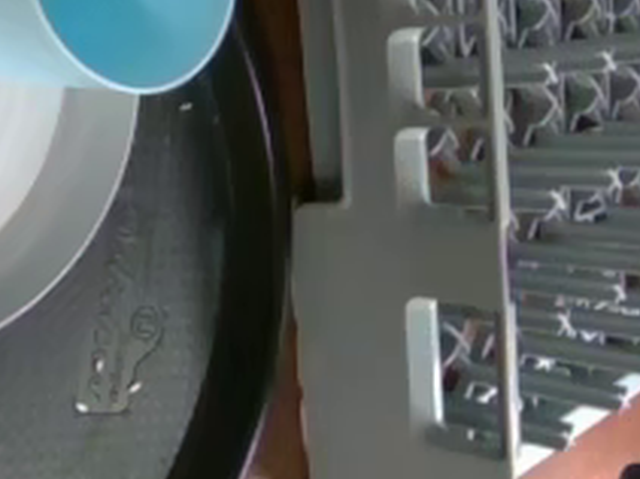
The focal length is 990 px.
From the viewpoint of this photo, the spot at 638,331 is 60.5 cm away.
In the comparison between the spot at 562,43 and the spot at 435,244, the closer to the camera is the spot at 435,244.
From where the picture was taken, the spot at 432,144 is about 41.7 cm away.
The real-world distance between the spot at 213,322 and the spot at 441,419 is approximately 10.5 cm.
The spot at 562,43 and the spot at 638,331 sit about 17.0 cm from each other.
In this image, the depth of the spot at 253,140 is roughly 41.0 cm.
The direct distance between the spot at 435,244 and the spot at 432,144 works out to 4.1 cm.
From the viewpoint of this photo, the spot at 213,322 is 41.8 cm away.
